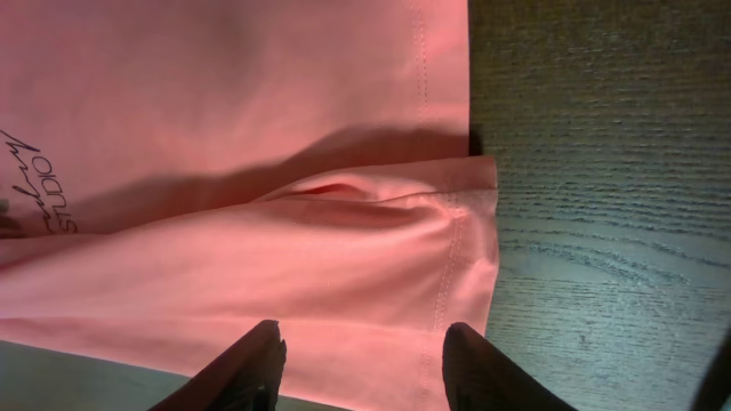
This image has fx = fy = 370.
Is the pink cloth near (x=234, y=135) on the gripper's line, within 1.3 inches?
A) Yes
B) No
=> B)
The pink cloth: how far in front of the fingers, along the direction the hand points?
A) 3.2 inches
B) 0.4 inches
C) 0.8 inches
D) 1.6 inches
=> A)
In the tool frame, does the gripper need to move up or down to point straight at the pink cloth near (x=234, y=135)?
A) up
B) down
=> A)
